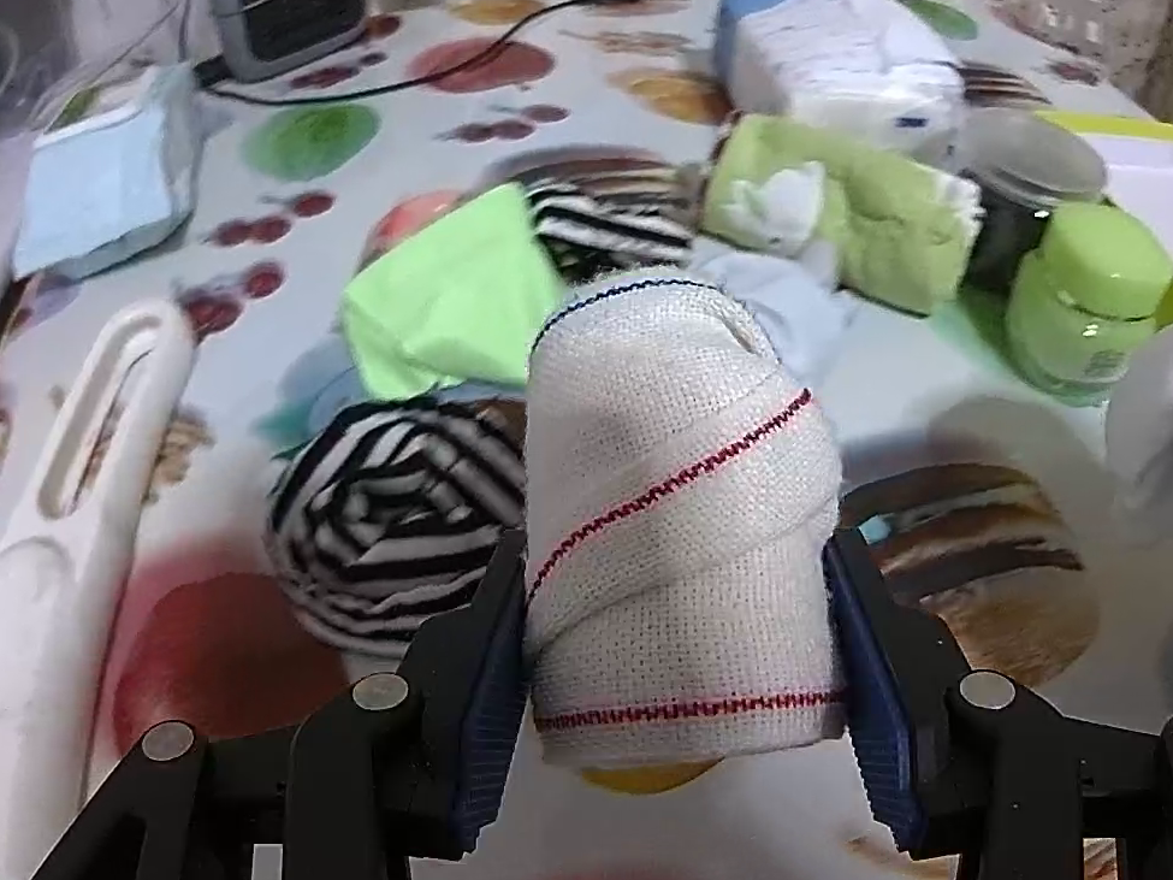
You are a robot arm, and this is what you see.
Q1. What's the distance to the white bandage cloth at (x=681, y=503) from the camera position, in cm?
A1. 9.5 centimetres.

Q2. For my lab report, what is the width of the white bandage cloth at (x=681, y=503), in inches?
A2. 1.7 inches.

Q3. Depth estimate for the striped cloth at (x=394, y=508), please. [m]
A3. 0.183 metres.

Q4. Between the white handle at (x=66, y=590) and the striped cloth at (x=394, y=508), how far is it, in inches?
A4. 4.2 inches.

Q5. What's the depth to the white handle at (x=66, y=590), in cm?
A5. 15.0 centimetres.

